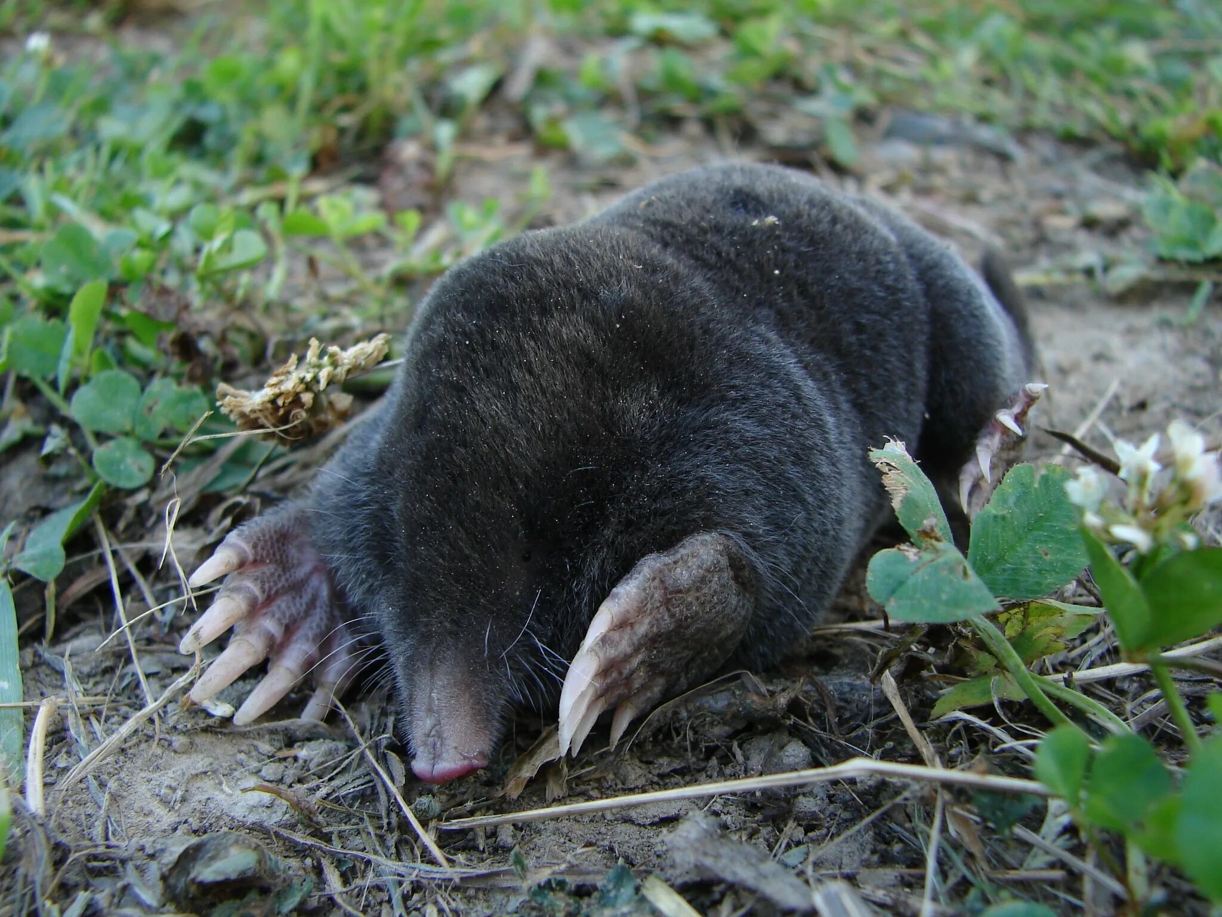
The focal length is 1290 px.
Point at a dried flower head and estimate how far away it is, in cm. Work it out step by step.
Pixel: (302, 391)
Opposite edges: (236, 423), (389, 345)
Apparent size = √((389 − 236)² + (423 − 345)²) = 172 px
Actual size ≈ 2.3 cm
Distance = focal length × actual size ÷ apparent size = 1290 × 2.3 ÷ 172 = 17.2 cm
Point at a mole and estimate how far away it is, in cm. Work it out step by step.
Pixel: (626, 464)
Opposite edges: (192, 696), (999, 262)
Apparent size = √((999 − 192)² + (696 − 262)²) = 916 px
Actual size ≈ 11.0 cm
Distance = focal length × actual size ÷ apparent size = 1290 × 11.0 ÷ 916 = 15.5 cm
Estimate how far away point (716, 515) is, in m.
0.15
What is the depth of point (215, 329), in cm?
20.0
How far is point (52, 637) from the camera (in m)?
0.17
